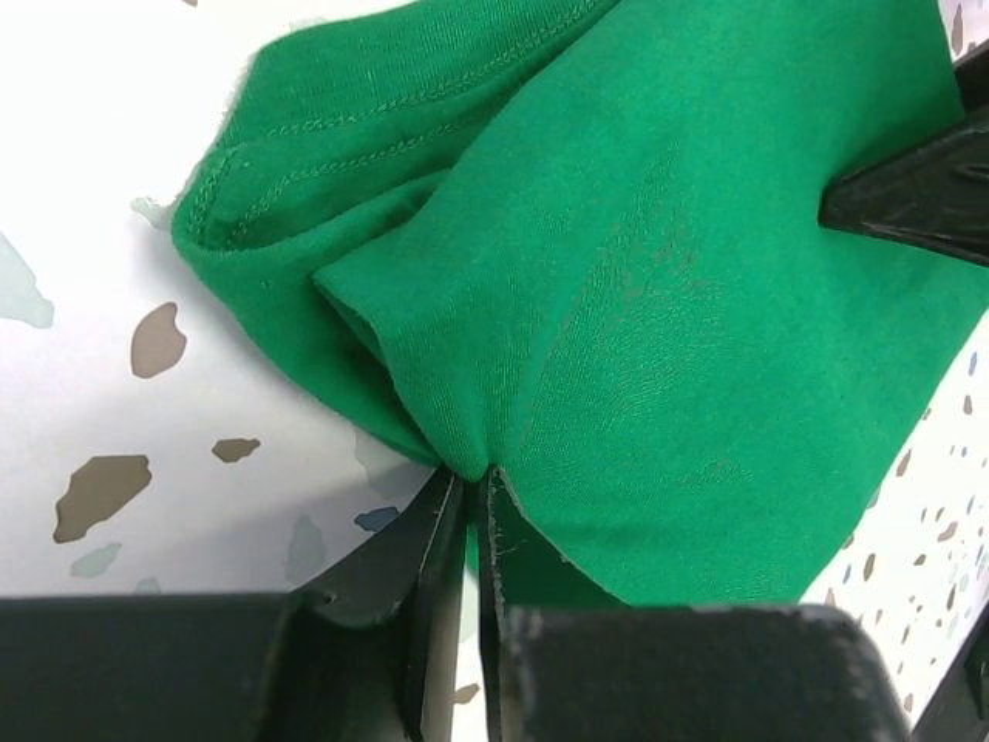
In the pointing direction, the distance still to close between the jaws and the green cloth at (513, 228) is 2.8 centimetres.
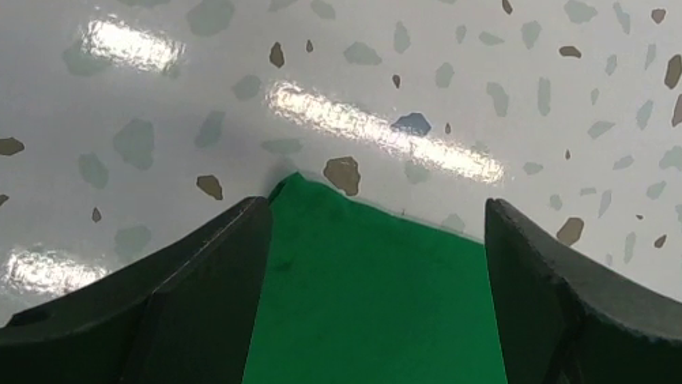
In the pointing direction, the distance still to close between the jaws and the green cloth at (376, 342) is 0.6 centimetres.
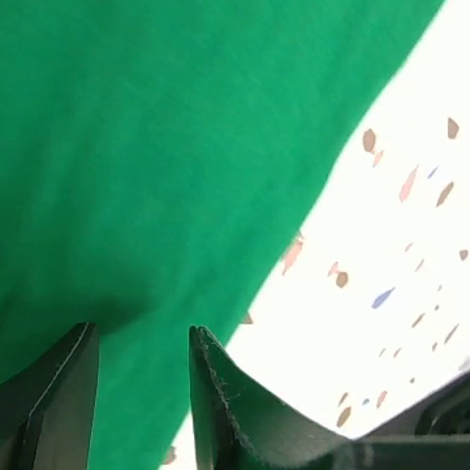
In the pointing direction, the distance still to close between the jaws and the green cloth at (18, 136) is 1.7 centimetres.
